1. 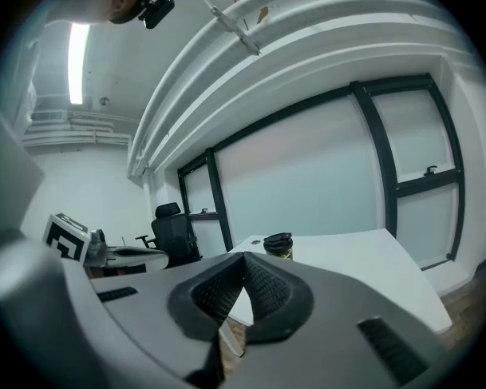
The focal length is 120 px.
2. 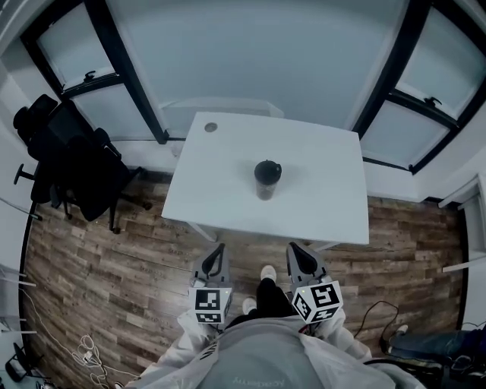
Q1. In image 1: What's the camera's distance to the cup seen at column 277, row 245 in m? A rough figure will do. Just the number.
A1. 0.32

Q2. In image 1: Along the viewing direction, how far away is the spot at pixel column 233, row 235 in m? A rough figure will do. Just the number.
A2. 1.51

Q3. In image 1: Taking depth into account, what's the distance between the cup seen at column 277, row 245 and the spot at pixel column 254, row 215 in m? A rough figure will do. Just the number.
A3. 0.97

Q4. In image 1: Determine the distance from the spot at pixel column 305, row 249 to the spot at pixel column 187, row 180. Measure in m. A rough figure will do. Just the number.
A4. 1.96

